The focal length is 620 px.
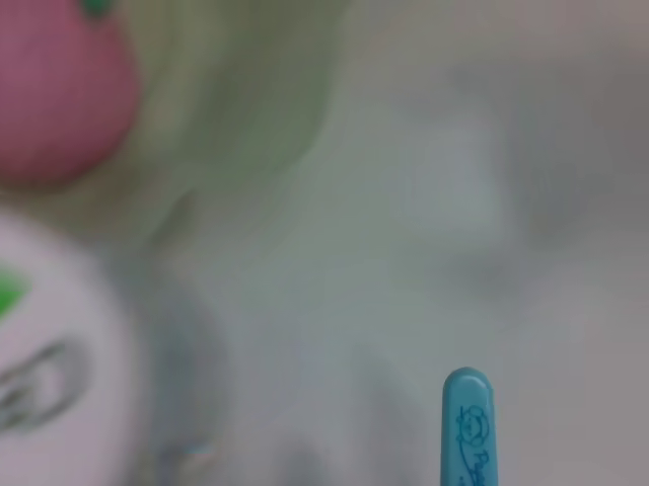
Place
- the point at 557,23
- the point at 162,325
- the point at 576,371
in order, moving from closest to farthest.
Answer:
1. the point at 162,325
2. the point at 576,371
3. the point at 557,23

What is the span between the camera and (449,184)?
25.3cm

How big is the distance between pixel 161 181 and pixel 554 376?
0.169 m

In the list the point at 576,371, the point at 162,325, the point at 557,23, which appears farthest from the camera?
the point at 557,23

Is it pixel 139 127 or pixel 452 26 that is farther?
pixel 452 26

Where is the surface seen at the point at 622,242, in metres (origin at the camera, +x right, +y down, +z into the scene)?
(0.129, -0.001, 0.264)

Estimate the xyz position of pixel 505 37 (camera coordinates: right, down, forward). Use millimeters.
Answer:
(82, -91, 273)

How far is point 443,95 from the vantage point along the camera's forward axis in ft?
0.859

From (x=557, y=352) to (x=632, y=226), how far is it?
67 millimetres

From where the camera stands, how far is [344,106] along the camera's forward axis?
251 mm

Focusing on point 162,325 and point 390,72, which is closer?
point 162,325

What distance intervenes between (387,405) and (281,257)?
6.8 cm

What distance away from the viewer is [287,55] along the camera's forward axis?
0.823 ft

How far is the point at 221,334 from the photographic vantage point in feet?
0.729

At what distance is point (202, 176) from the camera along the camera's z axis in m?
0.233

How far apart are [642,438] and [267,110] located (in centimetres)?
19.7

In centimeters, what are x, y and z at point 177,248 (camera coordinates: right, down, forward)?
(-5.1, 0.1, 22.6)

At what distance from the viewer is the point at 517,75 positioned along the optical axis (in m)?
0.271

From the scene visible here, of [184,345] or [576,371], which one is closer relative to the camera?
[184,345]

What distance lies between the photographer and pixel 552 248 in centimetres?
25.6

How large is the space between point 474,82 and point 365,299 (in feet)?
0.352

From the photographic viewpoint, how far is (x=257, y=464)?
216mm

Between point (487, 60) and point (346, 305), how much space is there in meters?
0.126
